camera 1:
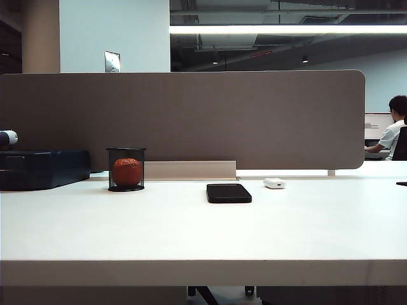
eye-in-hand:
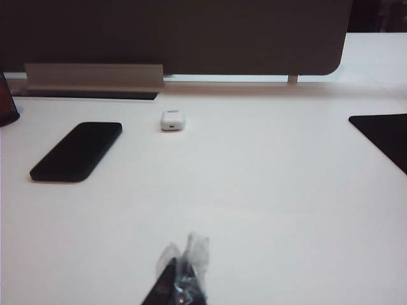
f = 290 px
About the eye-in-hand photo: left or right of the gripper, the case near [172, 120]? left
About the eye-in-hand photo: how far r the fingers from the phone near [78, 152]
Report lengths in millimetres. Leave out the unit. 394
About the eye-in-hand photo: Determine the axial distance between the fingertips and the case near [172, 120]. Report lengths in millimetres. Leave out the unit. 400
